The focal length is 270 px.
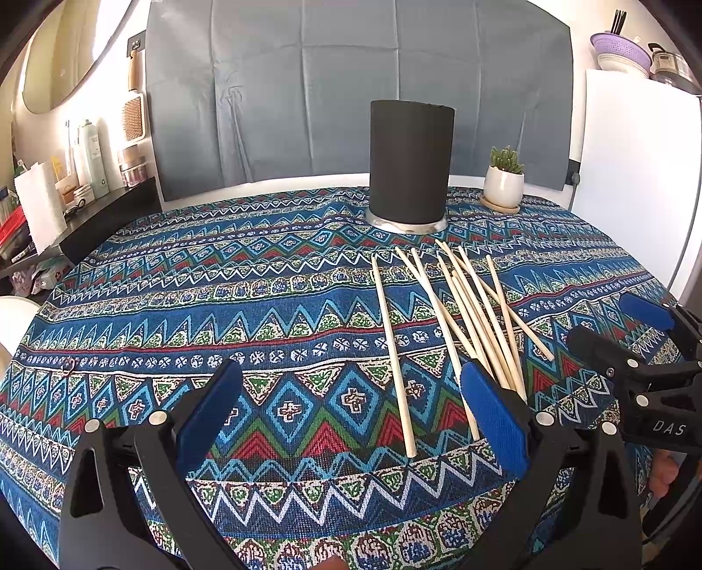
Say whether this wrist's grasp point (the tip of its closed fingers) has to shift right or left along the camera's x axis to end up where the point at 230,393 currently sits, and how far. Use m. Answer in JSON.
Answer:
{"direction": "left", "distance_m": 0.047}

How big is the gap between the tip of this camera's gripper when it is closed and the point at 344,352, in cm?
4.6

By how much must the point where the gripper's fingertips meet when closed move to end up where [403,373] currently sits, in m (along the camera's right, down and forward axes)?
(0.034, 0.020, 0.030)

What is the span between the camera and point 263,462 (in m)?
0.112

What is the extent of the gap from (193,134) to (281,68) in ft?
0.797

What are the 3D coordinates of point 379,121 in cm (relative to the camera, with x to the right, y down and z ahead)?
(3.5, -19.1, 27.2)

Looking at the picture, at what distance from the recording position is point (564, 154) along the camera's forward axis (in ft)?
1.857

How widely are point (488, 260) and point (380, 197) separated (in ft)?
0.500

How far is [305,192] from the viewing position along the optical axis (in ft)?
1.527

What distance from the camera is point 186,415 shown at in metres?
0.066

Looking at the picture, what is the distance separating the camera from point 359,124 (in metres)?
0.511

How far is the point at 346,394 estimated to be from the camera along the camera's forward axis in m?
0.149

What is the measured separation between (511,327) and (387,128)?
244 millimetres

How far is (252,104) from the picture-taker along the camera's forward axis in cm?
45.3

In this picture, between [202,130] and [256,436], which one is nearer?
[256,436]

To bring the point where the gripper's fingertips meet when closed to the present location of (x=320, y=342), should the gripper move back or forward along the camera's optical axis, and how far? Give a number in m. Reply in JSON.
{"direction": "forward", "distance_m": 0.052}

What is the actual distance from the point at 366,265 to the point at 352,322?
8.2cm

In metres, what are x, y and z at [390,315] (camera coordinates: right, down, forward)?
(0.031, 0.023, 0.205)

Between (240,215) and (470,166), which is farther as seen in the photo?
(470,166)

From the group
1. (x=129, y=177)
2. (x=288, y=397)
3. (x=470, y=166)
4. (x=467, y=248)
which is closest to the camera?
(x=288, y=397)

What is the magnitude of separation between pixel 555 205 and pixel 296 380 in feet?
2.271

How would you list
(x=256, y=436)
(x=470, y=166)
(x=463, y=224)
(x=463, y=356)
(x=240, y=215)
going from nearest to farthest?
(x=256, y=436) < (x=463, y=356) < (x=463, y=224) < (x=240, y=215) < (x=470, y=166)

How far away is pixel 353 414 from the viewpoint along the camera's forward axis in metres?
0.138

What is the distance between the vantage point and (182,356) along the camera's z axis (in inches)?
6.55

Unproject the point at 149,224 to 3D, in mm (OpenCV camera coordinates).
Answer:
(-383, -118, 404)

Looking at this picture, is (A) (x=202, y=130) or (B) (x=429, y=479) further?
(A) (x=202, y=130)

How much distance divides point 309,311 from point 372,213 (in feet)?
0.635
